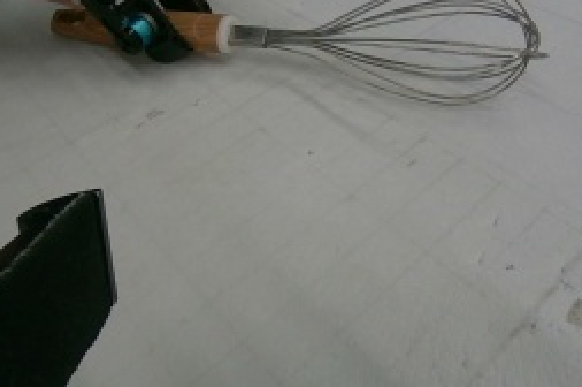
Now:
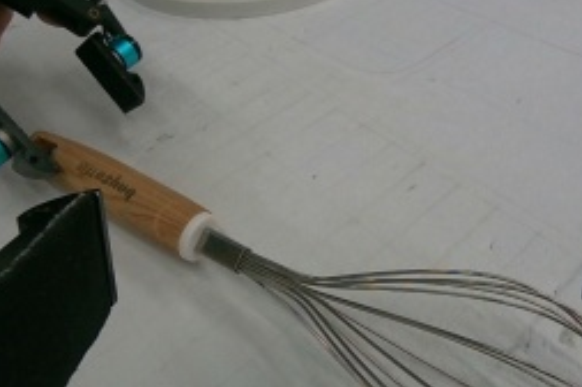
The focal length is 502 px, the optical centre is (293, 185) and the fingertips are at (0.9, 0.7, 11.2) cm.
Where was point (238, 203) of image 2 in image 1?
[231, 180]
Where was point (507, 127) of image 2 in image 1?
[511, 100]
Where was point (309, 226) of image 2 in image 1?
[304, 204]
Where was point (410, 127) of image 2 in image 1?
[410, 101]
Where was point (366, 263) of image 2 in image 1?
[364, 242]
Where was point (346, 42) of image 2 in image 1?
[343, 14]
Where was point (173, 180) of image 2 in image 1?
[163, 158]
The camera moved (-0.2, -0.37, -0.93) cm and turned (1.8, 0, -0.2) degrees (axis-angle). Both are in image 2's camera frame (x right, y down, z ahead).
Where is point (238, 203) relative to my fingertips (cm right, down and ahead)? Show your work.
Same point in image 1: (231, 180)
Lens distortion: small
Without the rotation = (231, 180) rotated by (-1.8, 0, 0.2) degrees = (231, 196)
Shift in x = 231 − 238 = -7 px, too small to triangulate
Depth ≈ 22.2 cm
Right of the camera = (x − centre x) × depth / focal length = (238 − 293) × 22.2 / 502 = -2.4 cm
Down from the camera = (y − centre y) × depth / focal length = (203 − 185) × 22.2 / 502 = 0.8 cm
Offset = (right, down, depth) − fingertips = (-2.4, 0.8, 22.2) − (0.9, 0.7, 11.2) = (-3.3, 0.1, 11.0) cm
Would closing now pinch that exact spot? no
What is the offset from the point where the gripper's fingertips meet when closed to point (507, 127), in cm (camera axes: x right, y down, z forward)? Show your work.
Same point in image 1: (511, 100)
Lens distortion: small
Without the rotation = (511, 100) rotated by (-1.8, 0, 0.2) degrees = (510, 117)
Shift in y = 117 − 127 = -10 px
Pixels from centre = 117 − 185 = -68 px
Depth = (focal length × move down − pixels from centre × move ahead) / shift = (502 × (-0.37) − (-68) × (-0.93)) / (-10) = (-185.74 − 63.24) / (-10) = -248.98 / (-10) = 24.9 cm
Right of the camera = (x − centre x) × depth / focal length = (507 − 293) × 24.9 / 502 = 10.6 cm
Down from the camera = (y − centre y) × depth / focal length = (127 − 185) × 24.9 / 502 = -2.9 cm
Offset = (right, down, depth) − fingertips = (10.6, -2.9, 24.9) − (0.9, 0.7, 11.2) = (9.7, -3.6, 13.7) cm
Would closing now pinch that exact spot? no
